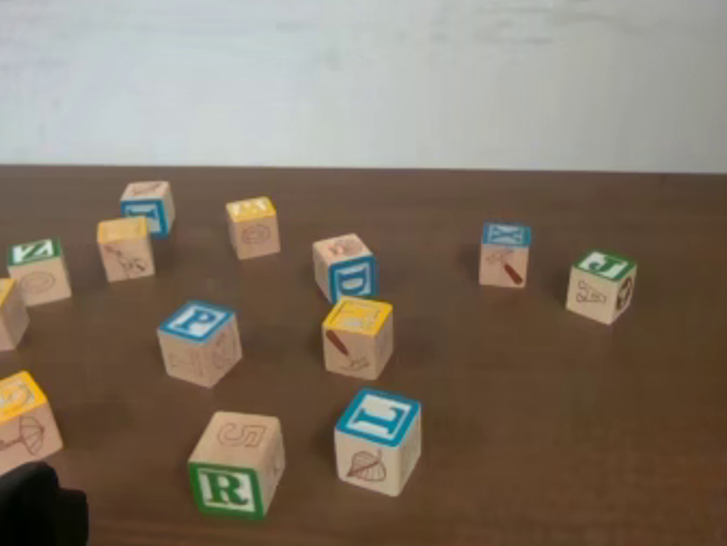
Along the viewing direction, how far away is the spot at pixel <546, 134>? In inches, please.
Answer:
Roughly 23.6 inches.
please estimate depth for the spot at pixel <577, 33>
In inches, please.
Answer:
Roughly 21.7 inches.
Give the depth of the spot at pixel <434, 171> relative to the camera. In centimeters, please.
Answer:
Roughly 62.2 centimeters.
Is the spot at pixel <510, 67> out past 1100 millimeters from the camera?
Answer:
No.
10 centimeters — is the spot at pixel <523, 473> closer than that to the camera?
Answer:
No.
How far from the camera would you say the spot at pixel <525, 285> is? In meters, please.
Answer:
Roughly 0.454 meters.
